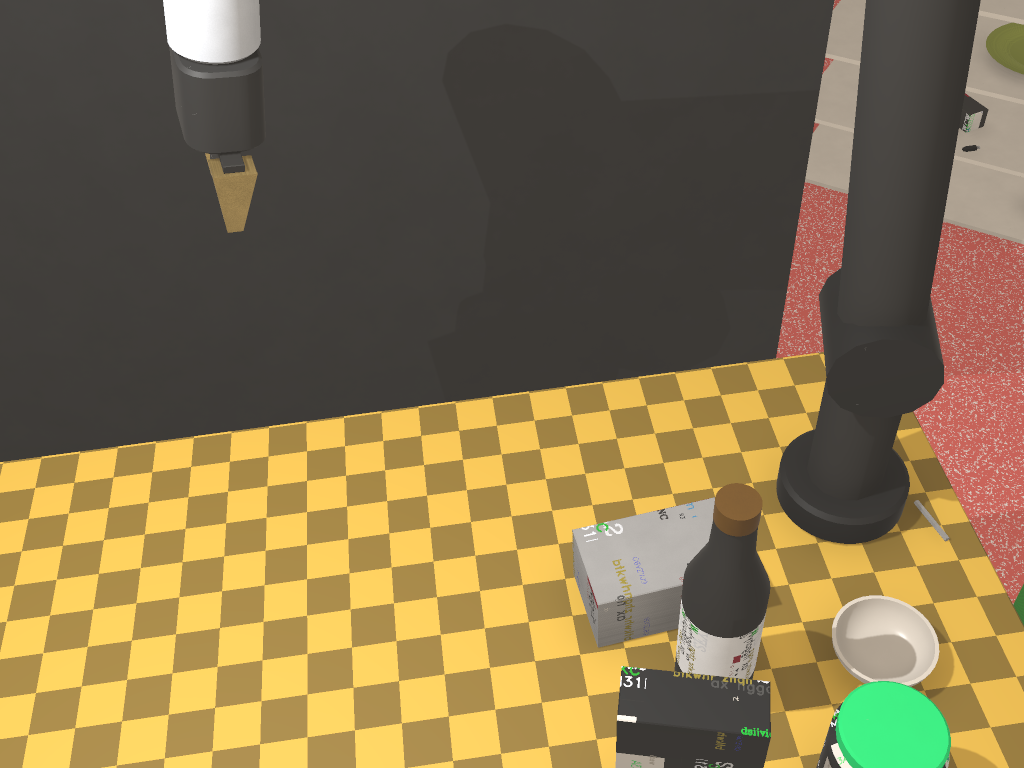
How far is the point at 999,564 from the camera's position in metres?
1.68

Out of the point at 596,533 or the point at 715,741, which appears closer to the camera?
the point at 715,741

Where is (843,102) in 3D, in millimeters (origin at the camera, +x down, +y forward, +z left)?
(-576, 2283, -679)

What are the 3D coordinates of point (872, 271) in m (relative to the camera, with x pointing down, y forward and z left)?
(-0.078, 0.773, -0.250)

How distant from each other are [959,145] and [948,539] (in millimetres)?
1430

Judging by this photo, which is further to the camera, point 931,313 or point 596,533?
point 596,533

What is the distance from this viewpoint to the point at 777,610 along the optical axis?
3.016ft

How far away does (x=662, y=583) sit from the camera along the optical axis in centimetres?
86.8

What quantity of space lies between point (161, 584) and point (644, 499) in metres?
0.43

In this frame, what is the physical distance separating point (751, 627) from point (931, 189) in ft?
1.04

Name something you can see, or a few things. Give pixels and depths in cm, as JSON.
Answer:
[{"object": "bowl", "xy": [884, 641], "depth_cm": 89.0}]

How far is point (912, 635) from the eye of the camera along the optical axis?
885mm

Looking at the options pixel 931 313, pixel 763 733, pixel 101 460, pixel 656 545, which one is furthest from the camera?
pixel 101 460

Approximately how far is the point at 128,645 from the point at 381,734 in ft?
0.77

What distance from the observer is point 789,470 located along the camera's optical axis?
97.5cm

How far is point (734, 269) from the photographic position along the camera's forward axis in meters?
1.40

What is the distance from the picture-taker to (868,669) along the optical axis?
0.87 m

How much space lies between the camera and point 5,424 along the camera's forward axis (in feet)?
4.68
